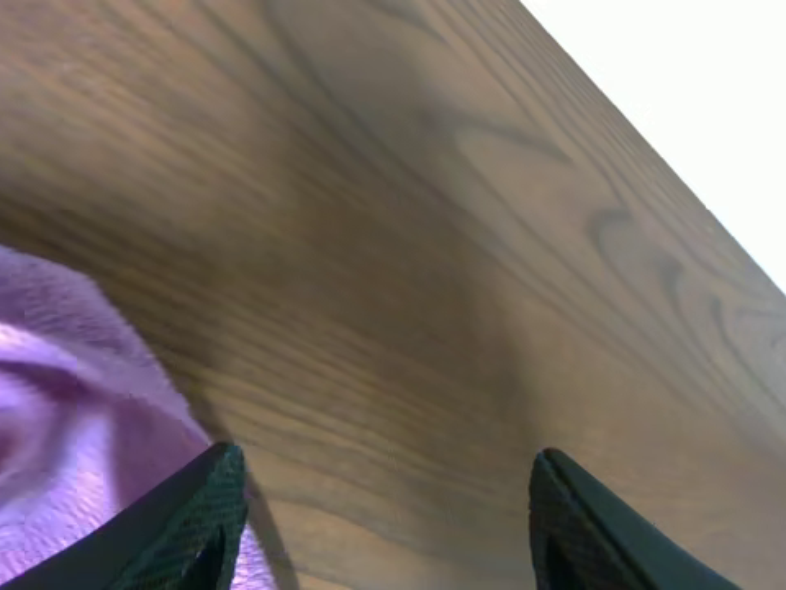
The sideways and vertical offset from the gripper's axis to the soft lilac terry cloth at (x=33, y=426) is 11.3 centimeters left and 3.7 centimeters down.
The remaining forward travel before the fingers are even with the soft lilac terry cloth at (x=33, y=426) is 6.2 centimeters.
